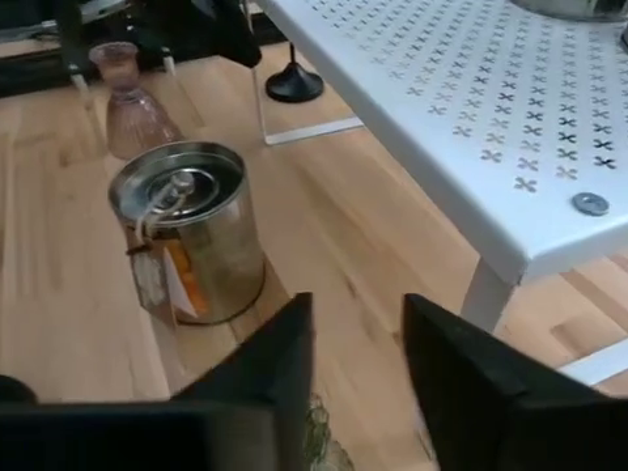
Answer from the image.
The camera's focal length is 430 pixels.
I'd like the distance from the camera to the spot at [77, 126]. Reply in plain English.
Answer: 0.456 m.
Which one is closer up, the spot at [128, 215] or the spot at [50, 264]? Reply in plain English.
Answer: The spot at [128, 215] sits closer.
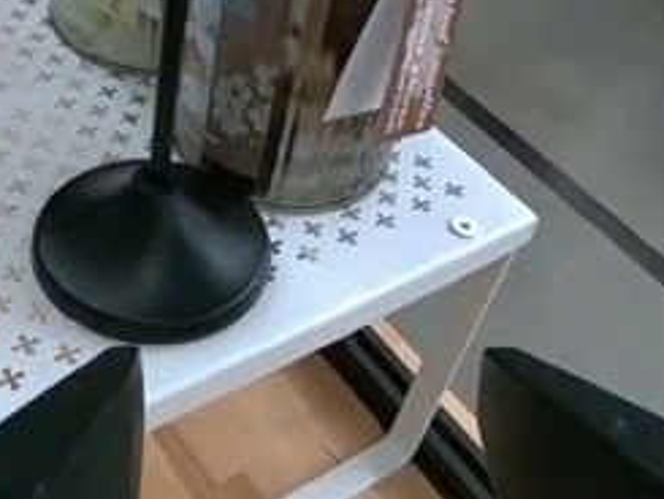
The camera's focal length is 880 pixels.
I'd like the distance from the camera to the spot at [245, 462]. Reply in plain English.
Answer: 0.391 m.
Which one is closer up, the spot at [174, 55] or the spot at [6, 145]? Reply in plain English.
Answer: The spot at [174, 55] sits closer.
